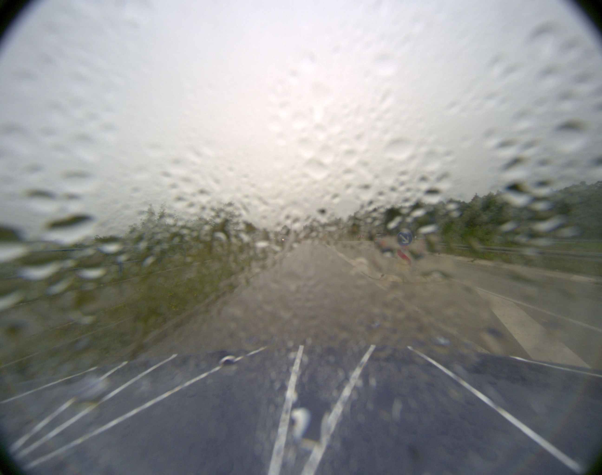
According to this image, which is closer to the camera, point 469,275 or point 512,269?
point 469,275

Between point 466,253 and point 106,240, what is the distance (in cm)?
2355

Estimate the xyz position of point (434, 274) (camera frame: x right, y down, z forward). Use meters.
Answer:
(4.42, 1.16, 7.06)

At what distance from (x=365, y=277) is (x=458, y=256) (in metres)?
10.5

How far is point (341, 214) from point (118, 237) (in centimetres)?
2462

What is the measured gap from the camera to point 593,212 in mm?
48976

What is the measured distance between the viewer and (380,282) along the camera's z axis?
7420mm

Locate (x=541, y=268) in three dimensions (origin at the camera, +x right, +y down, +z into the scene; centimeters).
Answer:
(1069, 126, 943)

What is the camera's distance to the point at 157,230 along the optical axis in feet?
41.7

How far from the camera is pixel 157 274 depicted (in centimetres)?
941

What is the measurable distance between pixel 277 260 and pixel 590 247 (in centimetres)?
5629

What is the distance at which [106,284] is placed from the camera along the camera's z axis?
7.07 meters

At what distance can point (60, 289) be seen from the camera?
6.27m

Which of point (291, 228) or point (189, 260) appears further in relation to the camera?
point (291, 228)

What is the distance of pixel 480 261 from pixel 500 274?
420cm

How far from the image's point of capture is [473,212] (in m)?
34.6

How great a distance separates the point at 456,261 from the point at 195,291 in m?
15.7

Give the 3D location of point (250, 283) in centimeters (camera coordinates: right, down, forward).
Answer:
(-195, 165, 805)

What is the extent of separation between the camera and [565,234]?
170ft

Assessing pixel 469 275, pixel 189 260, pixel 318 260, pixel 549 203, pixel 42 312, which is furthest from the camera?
pixel 549 203

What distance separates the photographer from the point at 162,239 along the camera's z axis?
13.2 meters

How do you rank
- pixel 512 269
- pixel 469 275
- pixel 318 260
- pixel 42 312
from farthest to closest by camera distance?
pixel 318 260 → pixel 512 269 → pixel 469 275 → pixel 42 312

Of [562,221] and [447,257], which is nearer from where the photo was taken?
[447,257]
